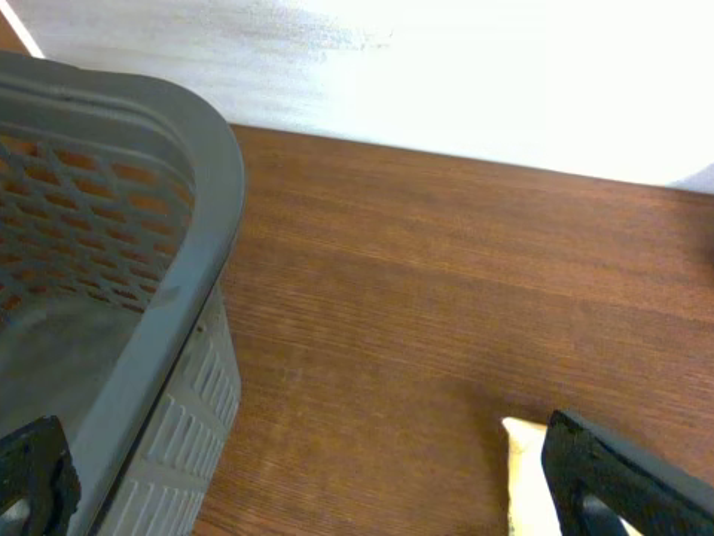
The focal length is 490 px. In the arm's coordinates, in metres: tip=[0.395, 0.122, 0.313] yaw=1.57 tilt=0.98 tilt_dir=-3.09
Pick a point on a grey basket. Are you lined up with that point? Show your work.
Grey basket: pixel (37, 177)
Going straight down, the gripper lands at: (337, 522)
Gap right in the image ≈ -0.181 m
Gap up in the image ≈ 0.183 m
Image right, in the arm's axes = (cos(yaw), sin(yaw)) = (cos(1.57), sin(1.57)) = (0.001, 1.000)
Image up, in the arm's axes = (-sin(yaw), cos(yaw)) = (-1.000, 0.001)
Move = gap right * image right + gap up * image up = -0.181 * (0.001, 1.000) + 0.183 * (-1.000, 0.001) = (-0.183, -0.181) m
Goal = tip + move = (0.395, 0.122) + (-0.183, -0.181) = (0.212, -0.059) m
Length of the move = sqrt((-0.183)^2 + (-0.181)^2) = 0.257 m
Lined up (within 0.02 m)? 0.257 >= 0.02, so no
